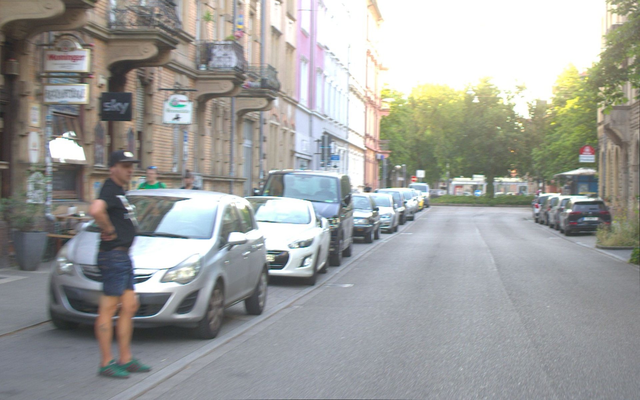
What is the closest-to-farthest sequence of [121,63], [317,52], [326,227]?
[326,227], [121,63], [317,52]

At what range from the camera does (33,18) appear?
58.2 ft

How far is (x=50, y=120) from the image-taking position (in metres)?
19.7

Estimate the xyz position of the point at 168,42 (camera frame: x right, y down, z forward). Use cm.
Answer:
(-305, -311, 2323)

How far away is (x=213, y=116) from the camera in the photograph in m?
32.5

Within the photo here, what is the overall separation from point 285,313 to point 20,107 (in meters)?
7.05

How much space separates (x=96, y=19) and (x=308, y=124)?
32048 millimetres

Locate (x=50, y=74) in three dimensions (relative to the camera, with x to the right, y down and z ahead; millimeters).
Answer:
(-4603, -2082, 19628)

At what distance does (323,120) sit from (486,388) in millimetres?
46300

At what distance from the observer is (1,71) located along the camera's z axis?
58.1ft

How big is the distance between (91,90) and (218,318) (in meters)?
9.19

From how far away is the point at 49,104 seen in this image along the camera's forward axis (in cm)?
1968

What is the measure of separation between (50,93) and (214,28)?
1327cm

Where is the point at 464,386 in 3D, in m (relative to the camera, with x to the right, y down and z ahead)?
(1.18, 1.51, 9.13)

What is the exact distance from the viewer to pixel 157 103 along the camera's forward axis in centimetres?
2689

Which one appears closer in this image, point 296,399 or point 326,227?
point 296,399

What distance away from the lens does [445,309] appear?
50.3 feet

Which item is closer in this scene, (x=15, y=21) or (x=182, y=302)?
(x=182, y=302)

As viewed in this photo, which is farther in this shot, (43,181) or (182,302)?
(43,181)

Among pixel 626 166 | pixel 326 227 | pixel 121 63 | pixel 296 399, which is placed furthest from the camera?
pixel 626 166

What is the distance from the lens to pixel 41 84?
19177 mm

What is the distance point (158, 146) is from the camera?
88.2 feet

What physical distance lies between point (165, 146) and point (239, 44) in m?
5.24
